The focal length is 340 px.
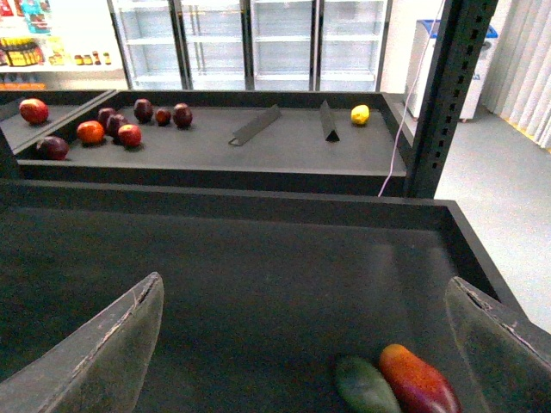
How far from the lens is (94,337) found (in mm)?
71

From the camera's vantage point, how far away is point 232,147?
3.881 ft

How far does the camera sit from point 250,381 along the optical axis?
0.492 m

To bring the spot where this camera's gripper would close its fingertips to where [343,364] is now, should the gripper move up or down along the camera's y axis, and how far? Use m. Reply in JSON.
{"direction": "down", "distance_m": 0.196}

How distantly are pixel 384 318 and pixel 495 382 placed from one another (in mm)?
540

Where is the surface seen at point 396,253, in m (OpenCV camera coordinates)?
(0.257, 0.091, 0.727)

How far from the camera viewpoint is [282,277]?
67.0 cm

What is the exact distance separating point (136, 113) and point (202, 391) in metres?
1.214

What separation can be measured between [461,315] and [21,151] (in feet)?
4.258

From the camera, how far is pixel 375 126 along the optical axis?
52.40 inches

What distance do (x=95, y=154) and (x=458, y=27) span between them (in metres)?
1.096

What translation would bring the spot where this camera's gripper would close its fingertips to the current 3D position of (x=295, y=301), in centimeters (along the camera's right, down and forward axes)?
(2.9, 14.2, 52.0)

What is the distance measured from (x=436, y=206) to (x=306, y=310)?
0.391m

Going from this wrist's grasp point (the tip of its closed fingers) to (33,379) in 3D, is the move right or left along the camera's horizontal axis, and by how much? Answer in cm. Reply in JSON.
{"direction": "left", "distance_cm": 5.1}

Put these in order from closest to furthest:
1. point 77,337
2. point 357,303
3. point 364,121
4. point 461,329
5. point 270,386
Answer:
point 77,337, point 461,329, point 270,386, point 357,303, point 364,121

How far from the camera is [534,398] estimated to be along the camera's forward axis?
0.070 m

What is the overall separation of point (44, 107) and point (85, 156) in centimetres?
49.2

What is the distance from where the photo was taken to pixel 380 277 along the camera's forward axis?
670 mm

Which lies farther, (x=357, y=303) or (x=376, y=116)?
(x=376, y=116)

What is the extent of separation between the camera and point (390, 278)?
66.8 centimetres

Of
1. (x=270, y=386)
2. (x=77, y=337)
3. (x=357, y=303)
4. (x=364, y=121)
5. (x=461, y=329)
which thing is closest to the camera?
(x=77, y=337)

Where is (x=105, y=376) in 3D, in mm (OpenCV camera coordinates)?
(-35, 35, 71)

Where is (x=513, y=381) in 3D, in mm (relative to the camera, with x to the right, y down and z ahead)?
(53, 38, 75)

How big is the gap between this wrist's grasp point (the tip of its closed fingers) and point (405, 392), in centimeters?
43.9

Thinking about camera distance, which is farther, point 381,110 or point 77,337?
point 381,110

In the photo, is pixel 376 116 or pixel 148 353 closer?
pixel 148 353

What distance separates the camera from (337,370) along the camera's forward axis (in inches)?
19.01
